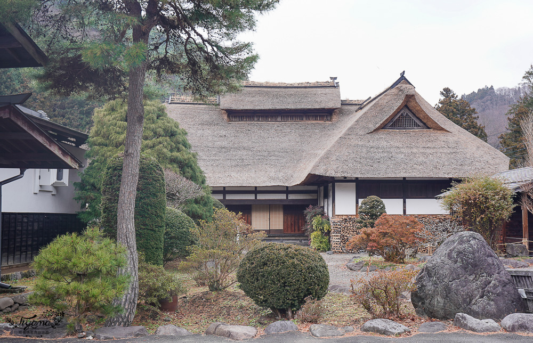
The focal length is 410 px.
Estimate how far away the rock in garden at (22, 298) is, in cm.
715.6
